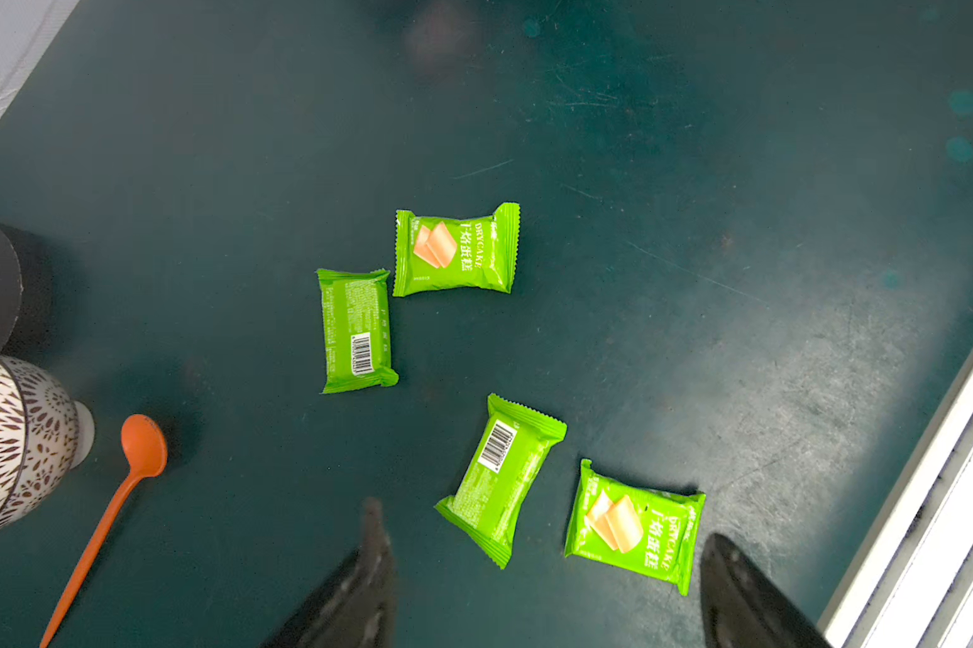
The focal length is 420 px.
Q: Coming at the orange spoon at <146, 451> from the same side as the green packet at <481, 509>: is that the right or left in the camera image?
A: right
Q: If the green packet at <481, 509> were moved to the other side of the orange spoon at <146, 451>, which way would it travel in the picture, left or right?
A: left
